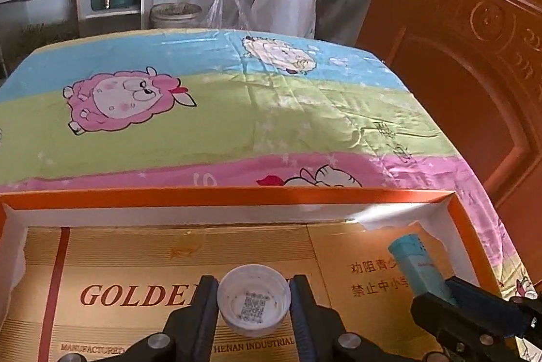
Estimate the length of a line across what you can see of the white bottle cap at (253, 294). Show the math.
Physical span ≈ 3.0 cm
Edges: (253, 264), (253, 337)
Span in pixels = 337 − 264 = 73 px
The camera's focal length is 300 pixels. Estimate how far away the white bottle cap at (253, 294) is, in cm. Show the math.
Distance = focal length × physical span ÷ span in pixels = 300 × 3.0 ÷ 73 = 12.3 cm
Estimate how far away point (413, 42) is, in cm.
58.6
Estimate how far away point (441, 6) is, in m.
0.463
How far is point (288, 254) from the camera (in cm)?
16.7
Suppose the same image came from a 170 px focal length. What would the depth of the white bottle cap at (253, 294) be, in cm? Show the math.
Distance = focal length × physical span ÷ span in pixels = 170 × 3.0 ÷ 73 = 7.0 cm
